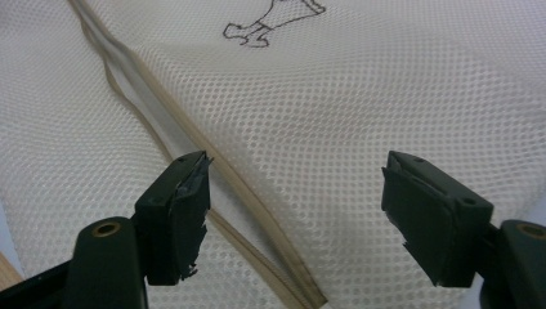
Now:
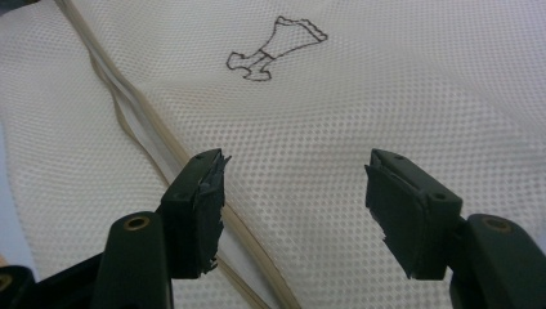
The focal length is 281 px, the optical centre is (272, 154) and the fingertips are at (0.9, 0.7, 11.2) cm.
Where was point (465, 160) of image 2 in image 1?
[468, 117]
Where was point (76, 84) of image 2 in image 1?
[65, 49]
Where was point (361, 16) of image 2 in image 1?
out of view
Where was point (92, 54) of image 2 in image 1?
[83, 20]
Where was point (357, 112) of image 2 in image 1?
[357, 73]
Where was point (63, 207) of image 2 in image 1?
[43, 161]
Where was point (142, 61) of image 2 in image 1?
[136, 27]
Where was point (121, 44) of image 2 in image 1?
[115, 11]
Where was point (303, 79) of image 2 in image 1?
[301, 45]
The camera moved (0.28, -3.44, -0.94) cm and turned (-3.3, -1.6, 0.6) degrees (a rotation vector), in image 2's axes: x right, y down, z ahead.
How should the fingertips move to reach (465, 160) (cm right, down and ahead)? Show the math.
Match in image 1: (468, 117)
Lens distortion: small
With the camera's turn undone = (468, 117) rotated by (3.3, 1.6, -0.6) degrees = (481, 97)
Disparity in y = 97 − 160 = -63 px
Pixels from centre = 97 − 154 = -57 px
Depth = (focal length × move down − pixels from centre × move ahead) / disparity = (281 × (-3.44) − (-57) × (-0.94)) / (-63) = (-966.64 − 53.58) / (-63) = -1020.22 / (-63) = 16.2 cm
Right of the camera = (x − centre x) × depth / focal length = (465 − 272) × 16.2 / 281 = 11.1 cm
Down from the camera = (y − centre y) × depth / focal length = (160 − 154) × 16.2 / 281 = 0.3 cm
Offset = (right, down, depth) − fingertips = (11.1, 0.3, 16.2) − (0.9, 0.7, 11.2) = (10.2, -0.4, 5.0) cm
Would the fingertips close on that exact spot? no
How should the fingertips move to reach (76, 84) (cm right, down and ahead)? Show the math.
Match in image 1: (65, 49)
Lens distortion: small
With the camera's turn undone = (65, 49) rotated by (3.3, 1.6, -0.6) degrees = (71, 35)
Disparity in y = 35 − 84 = -49 px
Pixels from centre = 35 − 154 = -119 px
Depth = (focal length × move down − pixels from centre × move ahead) / disparity = (281 × (-3.44) − (-119) × (-0.94)) / (-49) = (-966.64 − 111.86) / (-49) = -1078.5 / (-49) = 22.0 cm
Right of the camera ≈ -15.5 cm
Down from the camera ≈ -5.5 cm
Offset = (right, down, depth) − fingertips = (-15.5, -5.5, 22.0) − (0.9, 0.7, 11.2) = (-16.4, -6.2, 10.8) cm
Would the fingertips close on that exact spot? no
